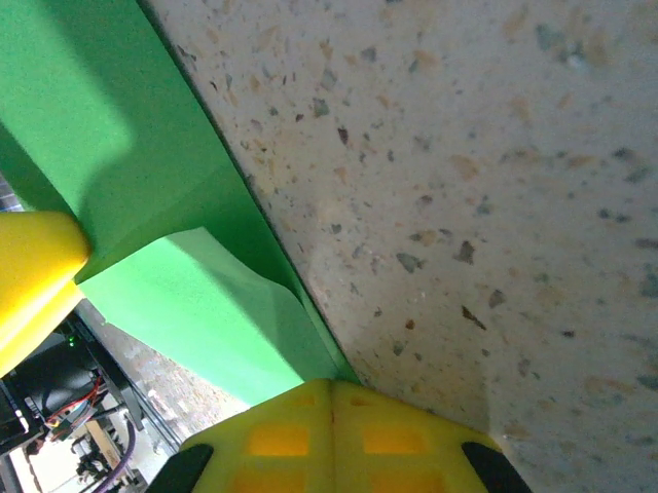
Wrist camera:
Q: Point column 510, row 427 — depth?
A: 60 mm
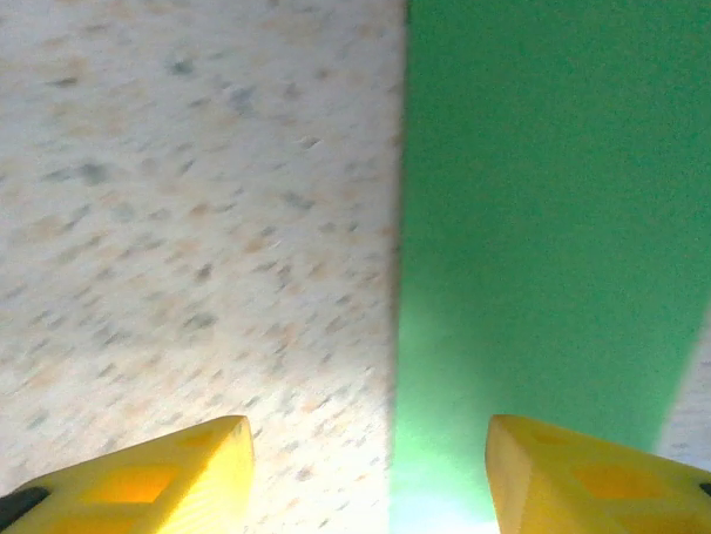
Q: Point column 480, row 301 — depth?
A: 123 mm
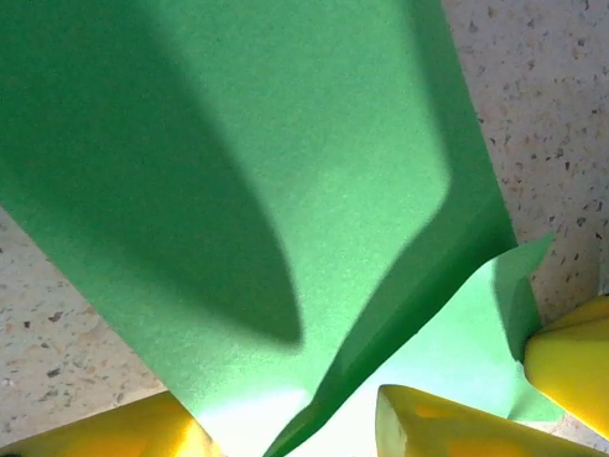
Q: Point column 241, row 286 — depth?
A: 99 mm
